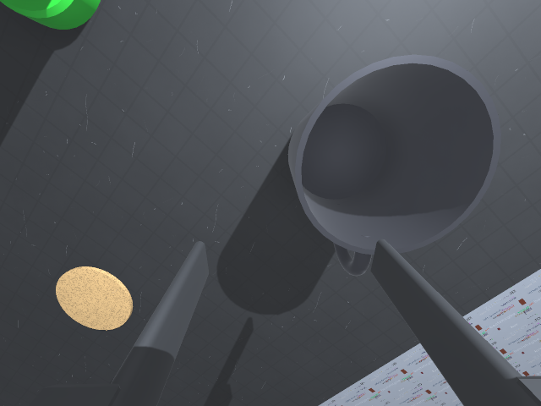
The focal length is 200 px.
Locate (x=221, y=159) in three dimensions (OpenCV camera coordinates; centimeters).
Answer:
(-4.8, -4.2, 19.8)

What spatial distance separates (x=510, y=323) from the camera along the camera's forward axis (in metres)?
1.15

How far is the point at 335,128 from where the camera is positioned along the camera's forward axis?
0.18 m

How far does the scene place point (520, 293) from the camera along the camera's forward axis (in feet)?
3.56

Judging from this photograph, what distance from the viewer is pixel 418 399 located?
1.36 metres

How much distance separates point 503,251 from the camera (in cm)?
21.2

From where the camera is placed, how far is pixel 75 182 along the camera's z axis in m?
0.21

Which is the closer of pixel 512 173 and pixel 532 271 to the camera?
pixel 512 173

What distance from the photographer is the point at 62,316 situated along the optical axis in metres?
0.27

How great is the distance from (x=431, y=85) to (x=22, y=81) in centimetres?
32.1

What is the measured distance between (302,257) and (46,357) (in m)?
0.40

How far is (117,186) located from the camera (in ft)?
0.69

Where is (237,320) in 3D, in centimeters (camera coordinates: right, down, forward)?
(-4.2, 14.7, 25.6)

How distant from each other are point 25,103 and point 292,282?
1.044 feet

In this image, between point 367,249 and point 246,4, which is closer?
point 367,249

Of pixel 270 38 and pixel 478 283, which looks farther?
pixel 478 283

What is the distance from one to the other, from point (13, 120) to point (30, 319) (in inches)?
10.14

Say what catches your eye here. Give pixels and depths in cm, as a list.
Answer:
- mug (395, 156): 17.0 cm
- coaster (94, 298): 25.2 cm
